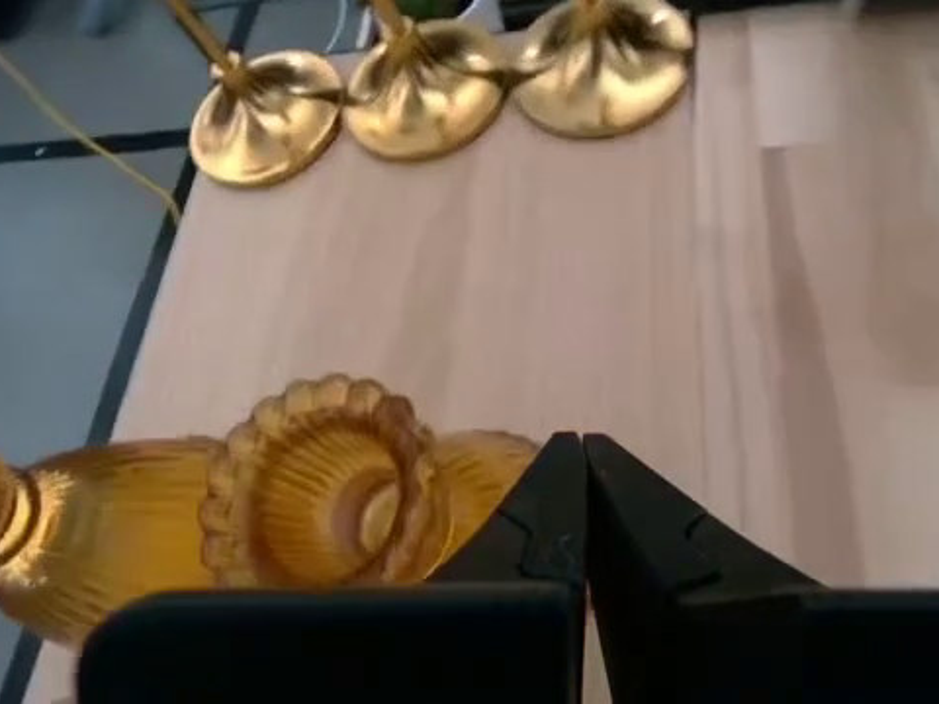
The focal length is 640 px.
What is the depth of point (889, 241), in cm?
34.1
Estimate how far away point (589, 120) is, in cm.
22.1
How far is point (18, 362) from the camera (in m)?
1.547
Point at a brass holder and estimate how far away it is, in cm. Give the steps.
Pixel: (605, 51)
Edge pixels: (515, 69), (689, 69)
Span in the image = 689 - 515 = 174 px
Real span ~ 6.2 cm
Distance = focal length * real span / span in the image = 640 * 6.2 / 174 = 22.8 cm
